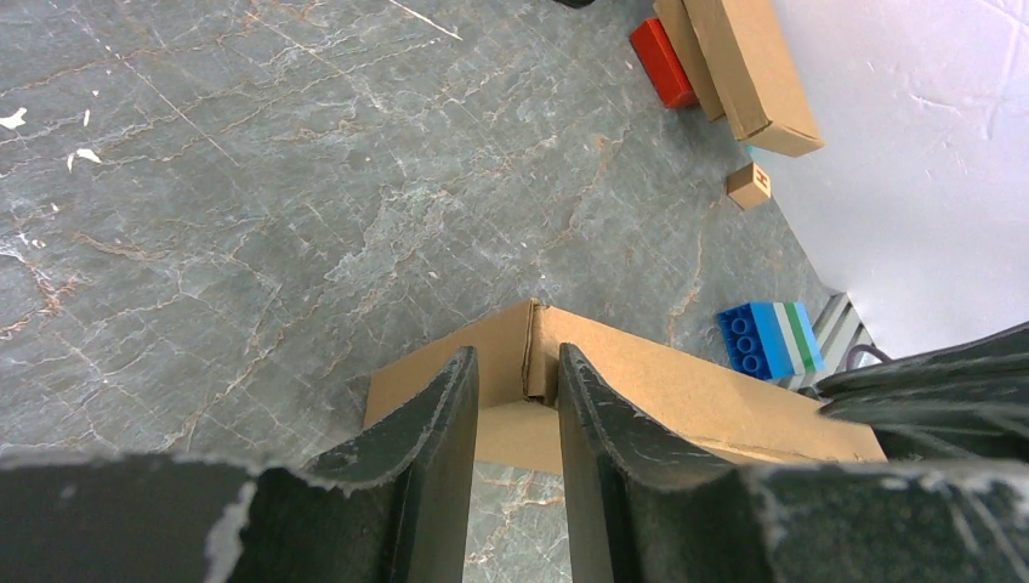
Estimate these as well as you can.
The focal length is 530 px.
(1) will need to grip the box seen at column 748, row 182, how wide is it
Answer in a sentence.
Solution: The box seen at column 748, row 182 has a width of 4.3 cm.
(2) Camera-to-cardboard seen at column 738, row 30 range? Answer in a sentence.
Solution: The distance between the camera and the cardboard seen at column 738, row 30 comes out to 46.2 cm.
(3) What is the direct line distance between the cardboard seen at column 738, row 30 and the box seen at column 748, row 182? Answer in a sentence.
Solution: The distance separating the cardboard seen at column 738, row 30 and the box seen at column 748, row 182 is roughly 14.0 cm.
